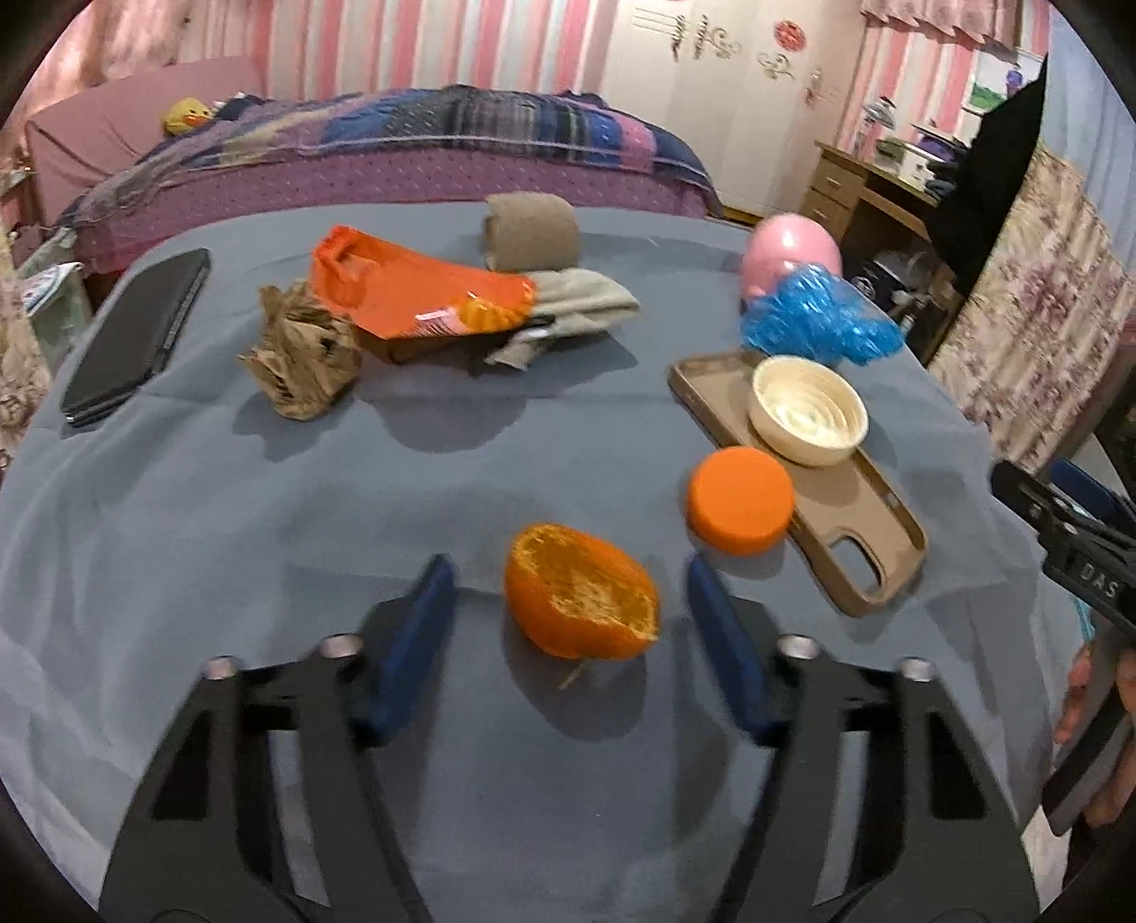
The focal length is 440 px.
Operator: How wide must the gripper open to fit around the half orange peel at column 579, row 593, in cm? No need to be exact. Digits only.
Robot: 4
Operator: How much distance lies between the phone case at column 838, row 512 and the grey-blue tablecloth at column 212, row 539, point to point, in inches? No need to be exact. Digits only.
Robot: 10
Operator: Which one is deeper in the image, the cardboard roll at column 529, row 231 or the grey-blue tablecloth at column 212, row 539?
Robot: cardboard roll
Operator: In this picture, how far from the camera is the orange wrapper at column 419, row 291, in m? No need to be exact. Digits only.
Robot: 0.19
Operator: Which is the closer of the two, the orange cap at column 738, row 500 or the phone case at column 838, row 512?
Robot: orange cap
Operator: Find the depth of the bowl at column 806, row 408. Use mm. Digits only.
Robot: 190
